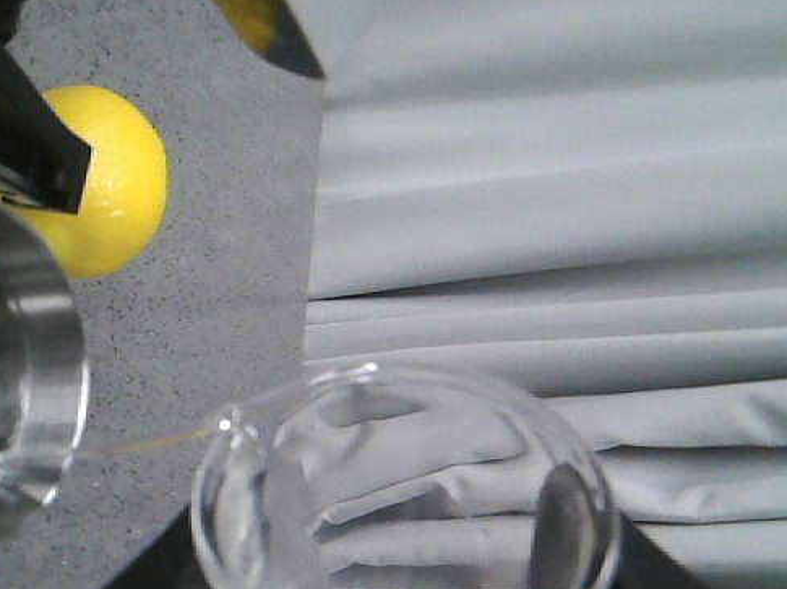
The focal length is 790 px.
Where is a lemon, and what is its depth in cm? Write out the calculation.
Position in the image: (98, 240)
Opposite edges: (76, 276), (117, 94)
Size in pixels = √((117 − 76)² + (276 − 94)²) = 187 px
Actual size ≈ 7.3 cm
Depth = focal length × actual size / size in pixels = 790 × 7.3 / 187 = 30.8 cm
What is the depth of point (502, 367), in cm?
60.2
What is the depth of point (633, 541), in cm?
9.2
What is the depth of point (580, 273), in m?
0.650
